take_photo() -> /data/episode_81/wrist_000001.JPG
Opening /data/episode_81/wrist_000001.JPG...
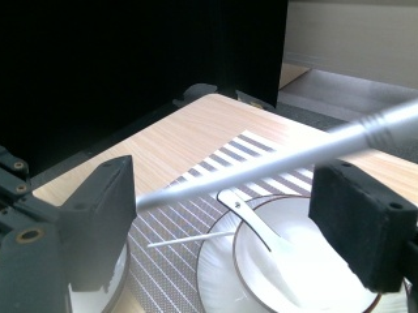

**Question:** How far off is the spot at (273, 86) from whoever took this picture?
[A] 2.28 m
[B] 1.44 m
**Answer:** B

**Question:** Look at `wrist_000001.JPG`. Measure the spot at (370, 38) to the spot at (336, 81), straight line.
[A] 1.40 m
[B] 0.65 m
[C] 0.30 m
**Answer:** B

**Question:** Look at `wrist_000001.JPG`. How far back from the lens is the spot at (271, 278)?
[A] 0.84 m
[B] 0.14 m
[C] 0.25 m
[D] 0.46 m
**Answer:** C

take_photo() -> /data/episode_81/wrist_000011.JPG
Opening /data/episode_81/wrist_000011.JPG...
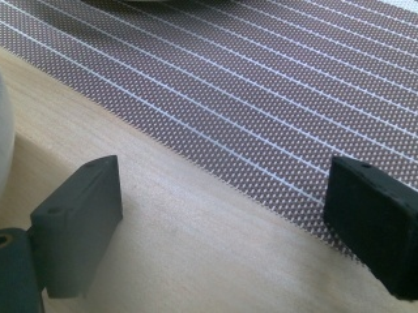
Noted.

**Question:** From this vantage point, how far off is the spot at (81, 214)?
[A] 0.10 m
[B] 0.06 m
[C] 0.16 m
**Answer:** B

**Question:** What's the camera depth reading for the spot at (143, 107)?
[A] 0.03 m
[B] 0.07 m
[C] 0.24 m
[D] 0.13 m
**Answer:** D

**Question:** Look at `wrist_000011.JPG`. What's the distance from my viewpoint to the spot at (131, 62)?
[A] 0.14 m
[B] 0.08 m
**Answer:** A

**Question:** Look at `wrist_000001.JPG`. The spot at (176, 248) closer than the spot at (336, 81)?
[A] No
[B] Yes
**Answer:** B

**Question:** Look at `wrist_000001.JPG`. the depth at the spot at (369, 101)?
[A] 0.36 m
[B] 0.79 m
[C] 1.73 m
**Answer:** C

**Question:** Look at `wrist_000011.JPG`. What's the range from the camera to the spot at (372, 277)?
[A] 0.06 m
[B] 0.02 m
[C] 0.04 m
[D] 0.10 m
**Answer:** D

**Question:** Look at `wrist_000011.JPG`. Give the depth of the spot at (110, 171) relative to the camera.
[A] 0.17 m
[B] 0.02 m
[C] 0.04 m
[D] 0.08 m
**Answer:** D

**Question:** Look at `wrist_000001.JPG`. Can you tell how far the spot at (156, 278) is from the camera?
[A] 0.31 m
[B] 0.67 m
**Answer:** A

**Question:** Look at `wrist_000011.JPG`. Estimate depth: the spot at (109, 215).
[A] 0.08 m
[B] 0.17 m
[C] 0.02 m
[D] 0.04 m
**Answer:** A

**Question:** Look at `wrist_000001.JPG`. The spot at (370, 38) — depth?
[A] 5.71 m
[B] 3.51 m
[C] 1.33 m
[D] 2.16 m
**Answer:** C

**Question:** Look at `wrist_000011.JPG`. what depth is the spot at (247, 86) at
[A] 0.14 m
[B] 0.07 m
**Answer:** A

